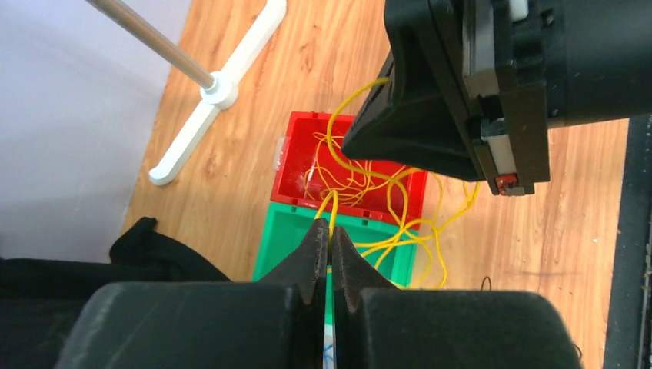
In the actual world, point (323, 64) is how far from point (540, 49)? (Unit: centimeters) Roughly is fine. About 48 cm.
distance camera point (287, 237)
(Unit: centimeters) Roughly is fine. About 45 cm.
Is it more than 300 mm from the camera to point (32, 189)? Yes.
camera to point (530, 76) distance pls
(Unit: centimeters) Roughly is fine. About 8 cm.
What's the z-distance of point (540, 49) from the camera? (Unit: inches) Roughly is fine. About 3 in.
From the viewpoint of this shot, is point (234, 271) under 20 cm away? No.
